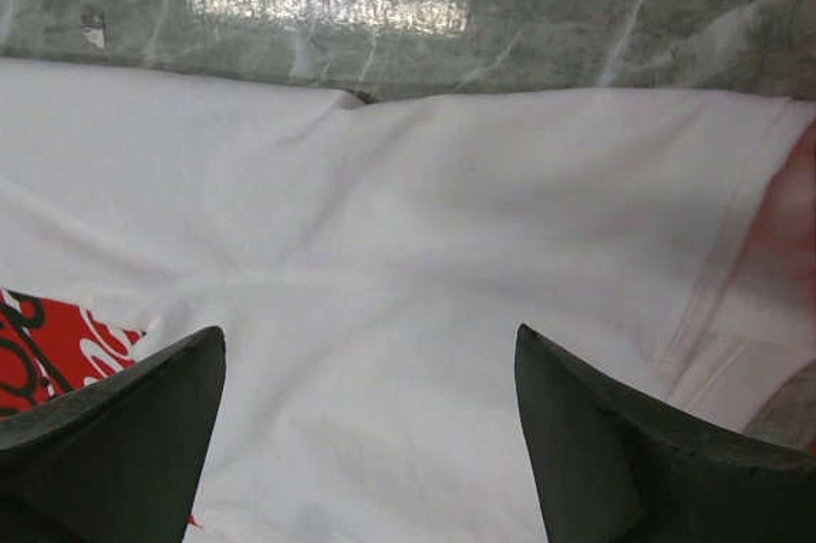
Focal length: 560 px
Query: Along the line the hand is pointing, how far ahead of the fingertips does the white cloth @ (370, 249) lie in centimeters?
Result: 6.7 cm.
